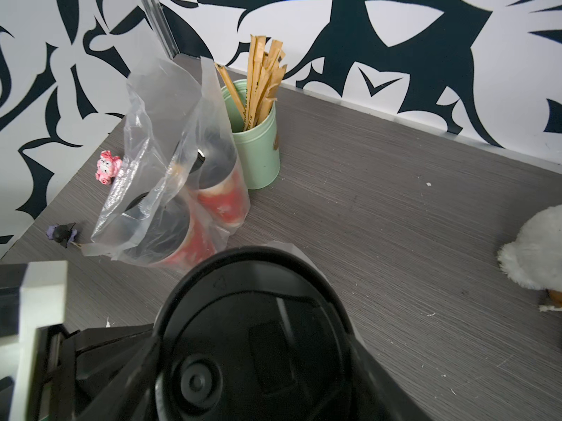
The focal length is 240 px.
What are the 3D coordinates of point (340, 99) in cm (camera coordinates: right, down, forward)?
(13.6, -24.4, 57.8)

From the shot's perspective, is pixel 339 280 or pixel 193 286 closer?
pixel 193 286

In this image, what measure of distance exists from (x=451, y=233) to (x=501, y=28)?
28.1 cm

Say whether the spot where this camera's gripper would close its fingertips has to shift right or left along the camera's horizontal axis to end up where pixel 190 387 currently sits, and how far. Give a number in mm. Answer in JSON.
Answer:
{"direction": "left", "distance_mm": 21}

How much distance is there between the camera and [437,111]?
1.649ft

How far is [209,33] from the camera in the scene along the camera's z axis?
598 millimetres

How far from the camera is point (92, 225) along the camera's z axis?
0.467m

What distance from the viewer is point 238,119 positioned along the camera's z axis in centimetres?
40.7

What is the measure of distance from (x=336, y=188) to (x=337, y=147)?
0.091 m

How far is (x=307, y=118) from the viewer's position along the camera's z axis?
1.782 ft

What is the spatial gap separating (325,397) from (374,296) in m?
0.341

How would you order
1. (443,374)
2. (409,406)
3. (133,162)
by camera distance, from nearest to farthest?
(409,406), (133,162), (443,374)

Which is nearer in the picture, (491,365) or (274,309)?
(274,309)

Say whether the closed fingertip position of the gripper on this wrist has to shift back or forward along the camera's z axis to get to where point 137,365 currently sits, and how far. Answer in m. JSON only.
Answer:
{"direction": "back", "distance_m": 0.021}

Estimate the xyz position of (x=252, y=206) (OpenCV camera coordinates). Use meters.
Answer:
(-0.060, -0.007, 0.465)

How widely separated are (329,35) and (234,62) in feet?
0.916

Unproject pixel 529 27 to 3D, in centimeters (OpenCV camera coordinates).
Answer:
(33.1, -23.0, 36.4)

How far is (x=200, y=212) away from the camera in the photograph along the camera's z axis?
0.327 metres

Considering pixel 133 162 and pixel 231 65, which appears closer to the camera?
pixel 133 162

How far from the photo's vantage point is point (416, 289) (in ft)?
1.286

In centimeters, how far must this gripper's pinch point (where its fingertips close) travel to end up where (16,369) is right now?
15.2

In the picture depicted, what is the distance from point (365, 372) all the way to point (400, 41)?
1.686 feet

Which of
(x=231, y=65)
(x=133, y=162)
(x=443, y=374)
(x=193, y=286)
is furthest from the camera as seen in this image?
(x=231, y=65)

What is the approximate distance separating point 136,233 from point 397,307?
1.236ft

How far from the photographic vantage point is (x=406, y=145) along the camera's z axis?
1.628 ft

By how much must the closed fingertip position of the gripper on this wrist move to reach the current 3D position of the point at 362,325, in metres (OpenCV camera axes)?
(0.132, 0.112, 0.282)

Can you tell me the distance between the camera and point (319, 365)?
85 millimetres
